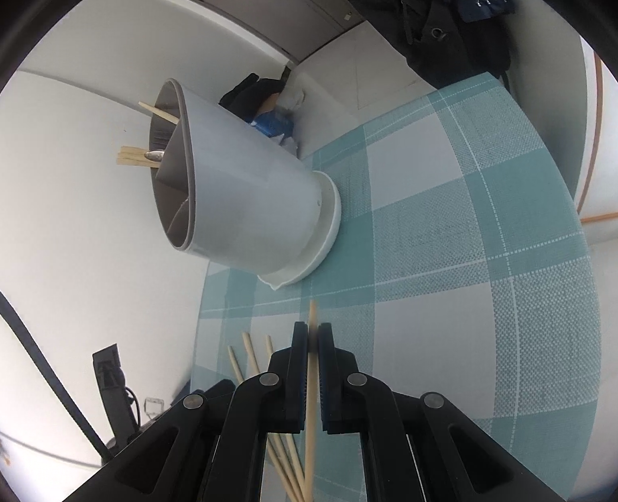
[request] Could you estimate how far the teal checked tablecloth at pixel column 467, row 236 is from the camera (cm)?
[reply] 12.3 cm, roughly.
[request] Could you estimate how far the white utensil holder at pixel column 246, row 196 is from the camera (cm)?
[reply] 15.0 cm, roughly.
[request] Could you estimate how far the spot at pixel column 137, row 143 is from the camera (cm)?
[reply] 93.5 cm, roughly.
[request] Could you estimate how far the spot at pixel column 189, row 346 is from the camera (cm)?
[reply] 99.3 cm, roughly.
[request] Could you estimate how far the spot at pixel column 488, row 264 is from the camera (cm)?
[reply] 10.8 cm, roughly.
